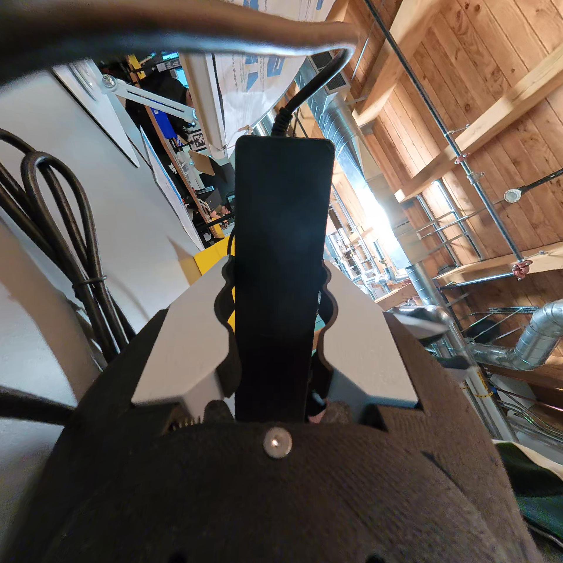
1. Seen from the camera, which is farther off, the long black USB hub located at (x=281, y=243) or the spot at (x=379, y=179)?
the spot at (x=379, y=179)
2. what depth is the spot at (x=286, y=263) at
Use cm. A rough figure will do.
about 12 centimeters
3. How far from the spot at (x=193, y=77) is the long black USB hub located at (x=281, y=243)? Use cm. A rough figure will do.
about 28 centimeters
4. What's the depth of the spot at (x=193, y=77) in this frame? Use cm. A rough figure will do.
about 27 centimeters
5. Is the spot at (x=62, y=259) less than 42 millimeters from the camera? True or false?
false
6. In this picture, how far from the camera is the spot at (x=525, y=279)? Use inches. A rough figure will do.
about 99 inches
